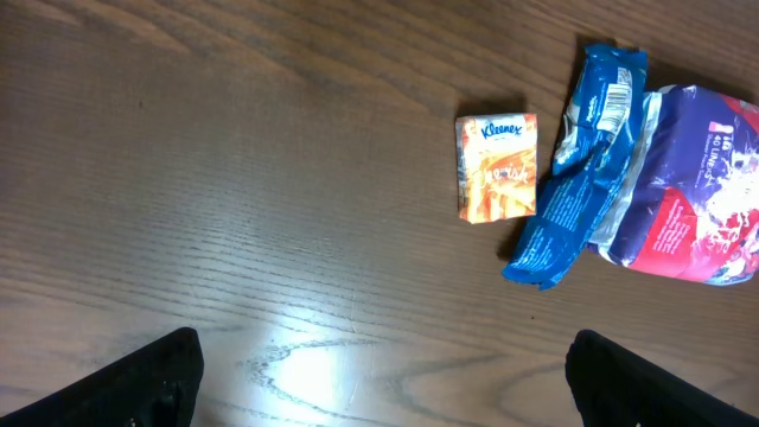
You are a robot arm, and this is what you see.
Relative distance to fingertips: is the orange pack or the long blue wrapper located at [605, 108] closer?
orange pack
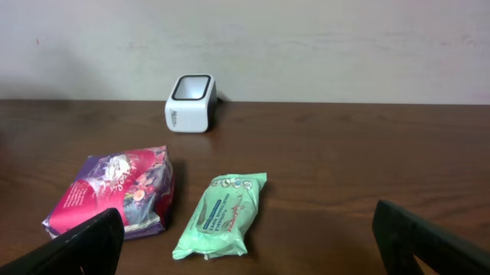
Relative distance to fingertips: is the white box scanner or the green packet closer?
green packet
